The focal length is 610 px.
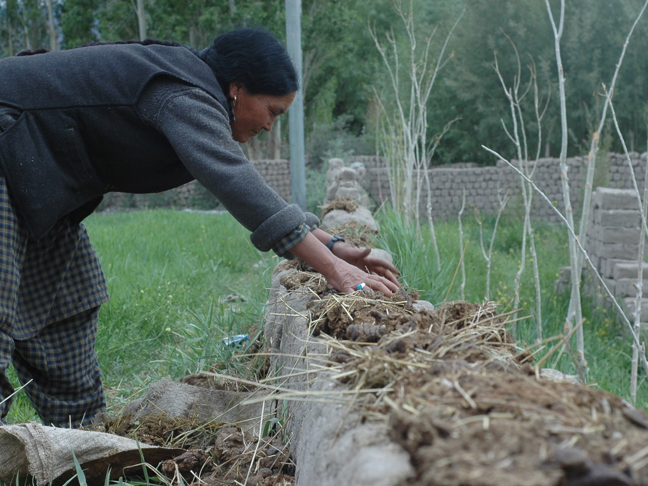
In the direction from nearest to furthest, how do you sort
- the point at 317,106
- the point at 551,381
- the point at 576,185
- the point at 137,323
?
the point at 551,381
the point at 137,323
the point at 576,185
the point at 317,106

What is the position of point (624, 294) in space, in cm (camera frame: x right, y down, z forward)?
(298, 52, 609)

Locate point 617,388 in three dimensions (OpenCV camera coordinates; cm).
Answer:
(199, 99, 416)

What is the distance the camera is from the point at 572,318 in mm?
2896

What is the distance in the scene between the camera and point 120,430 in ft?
6.71

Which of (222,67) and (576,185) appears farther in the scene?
(576,185)

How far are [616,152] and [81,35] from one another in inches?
574

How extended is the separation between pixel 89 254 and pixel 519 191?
10.9m

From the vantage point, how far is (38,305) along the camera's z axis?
7.23 ft

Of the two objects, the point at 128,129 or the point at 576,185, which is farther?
the point at 576,185

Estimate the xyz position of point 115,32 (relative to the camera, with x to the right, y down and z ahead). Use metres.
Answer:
(-5.50, -5.54, 15.99)

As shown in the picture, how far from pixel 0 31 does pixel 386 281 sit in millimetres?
20184

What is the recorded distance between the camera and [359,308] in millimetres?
1611

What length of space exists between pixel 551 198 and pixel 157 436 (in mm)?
13019

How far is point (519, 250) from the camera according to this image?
30.3ft

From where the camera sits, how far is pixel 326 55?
1694cm

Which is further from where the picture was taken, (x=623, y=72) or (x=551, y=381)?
(x=623, y=72)

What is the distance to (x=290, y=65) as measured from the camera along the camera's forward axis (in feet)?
6.63

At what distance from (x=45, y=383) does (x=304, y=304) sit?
3.68 ft

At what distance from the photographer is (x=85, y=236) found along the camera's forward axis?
2391 millimetres

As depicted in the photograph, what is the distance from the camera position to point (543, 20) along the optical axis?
15.4 meters

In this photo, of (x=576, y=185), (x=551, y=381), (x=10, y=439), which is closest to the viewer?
(x=551, y=381)

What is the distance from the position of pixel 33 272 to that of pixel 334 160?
27.1 ft
